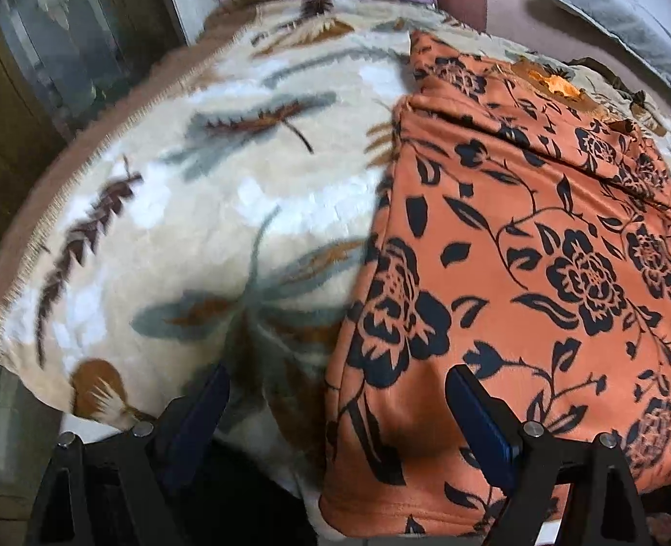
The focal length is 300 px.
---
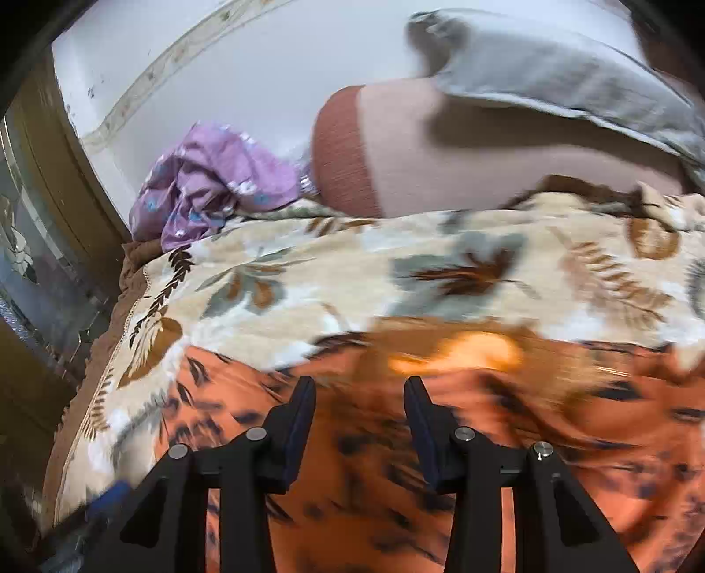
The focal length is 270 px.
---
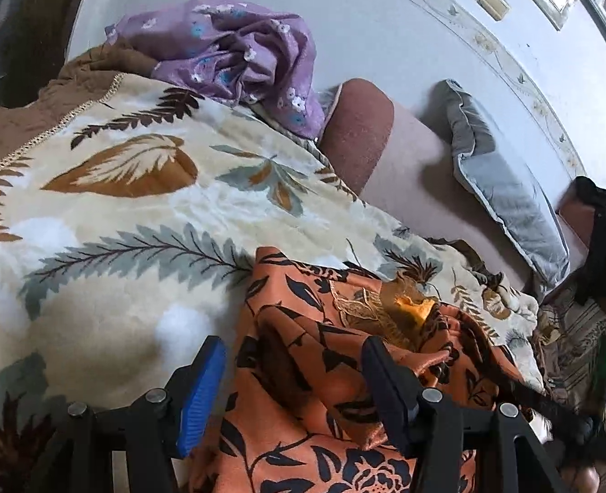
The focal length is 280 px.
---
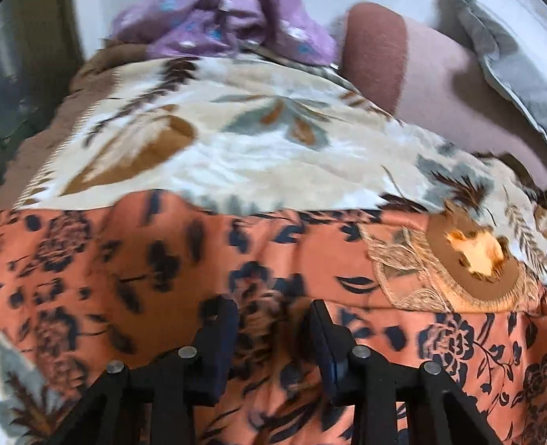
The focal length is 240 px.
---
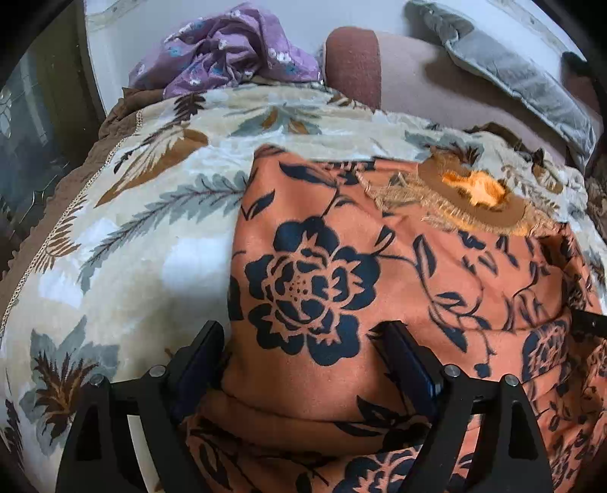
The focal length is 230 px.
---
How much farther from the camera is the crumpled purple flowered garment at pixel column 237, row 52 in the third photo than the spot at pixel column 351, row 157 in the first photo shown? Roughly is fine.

152 millimeters

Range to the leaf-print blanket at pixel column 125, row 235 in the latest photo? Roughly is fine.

around 170 millimeters

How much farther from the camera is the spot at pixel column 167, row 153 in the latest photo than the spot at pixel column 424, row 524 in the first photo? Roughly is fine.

120 millimeters

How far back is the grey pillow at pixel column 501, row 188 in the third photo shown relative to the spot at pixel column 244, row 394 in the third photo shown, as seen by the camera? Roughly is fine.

around 320 millimeters

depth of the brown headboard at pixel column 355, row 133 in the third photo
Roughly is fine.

around 498 millimeters

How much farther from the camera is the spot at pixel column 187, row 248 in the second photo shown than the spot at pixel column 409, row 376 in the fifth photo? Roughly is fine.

326 millimeters

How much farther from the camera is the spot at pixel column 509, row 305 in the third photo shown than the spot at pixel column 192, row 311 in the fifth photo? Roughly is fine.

448 millimeters

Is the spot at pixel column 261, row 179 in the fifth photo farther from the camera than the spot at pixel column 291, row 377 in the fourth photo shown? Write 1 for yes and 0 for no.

1

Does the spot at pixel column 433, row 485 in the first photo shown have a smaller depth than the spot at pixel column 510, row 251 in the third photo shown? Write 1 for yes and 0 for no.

1

